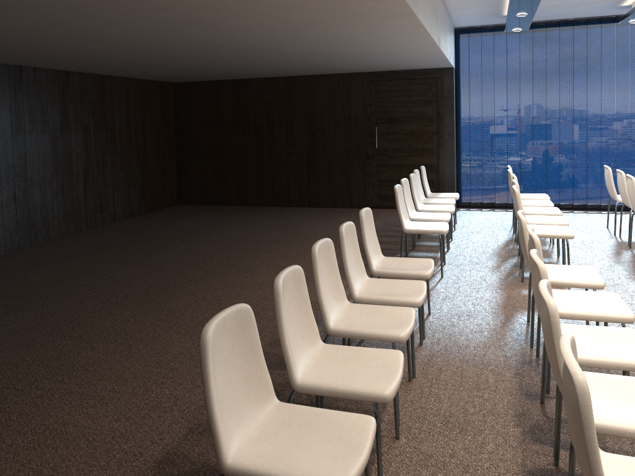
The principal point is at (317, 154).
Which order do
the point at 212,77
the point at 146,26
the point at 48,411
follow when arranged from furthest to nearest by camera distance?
1. the point at 212,77
2. the point at 146,26
3. the point at 48,411

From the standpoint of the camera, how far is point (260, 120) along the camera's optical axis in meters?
10.4

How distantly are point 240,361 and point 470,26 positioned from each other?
843cm

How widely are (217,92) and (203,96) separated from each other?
1.03 feet

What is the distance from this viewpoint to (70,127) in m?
8.18

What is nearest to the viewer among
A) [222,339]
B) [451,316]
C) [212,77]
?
[222,339]

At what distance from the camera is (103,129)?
8.90 m

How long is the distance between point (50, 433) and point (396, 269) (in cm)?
240

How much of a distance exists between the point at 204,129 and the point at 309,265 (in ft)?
17.9

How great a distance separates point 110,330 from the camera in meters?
4.27

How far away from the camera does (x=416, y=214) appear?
646 centimetres

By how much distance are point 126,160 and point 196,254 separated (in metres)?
3.48

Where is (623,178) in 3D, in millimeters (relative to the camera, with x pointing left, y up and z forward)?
(-3690, -291, 6554)

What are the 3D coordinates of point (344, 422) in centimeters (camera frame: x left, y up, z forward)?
(-10, -100, 202)

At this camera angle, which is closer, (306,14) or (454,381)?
(454,381)

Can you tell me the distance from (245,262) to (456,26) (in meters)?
5.61

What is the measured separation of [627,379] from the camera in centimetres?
228

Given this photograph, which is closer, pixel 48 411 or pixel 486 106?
pixel 48 411

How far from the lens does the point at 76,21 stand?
14.5 ft

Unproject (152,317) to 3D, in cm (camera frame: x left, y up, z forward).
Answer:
(138, -136, 454)

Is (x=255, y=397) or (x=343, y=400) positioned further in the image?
(x=343, y=400)

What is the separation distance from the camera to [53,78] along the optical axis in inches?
310

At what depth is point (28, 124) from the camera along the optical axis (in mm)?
7440
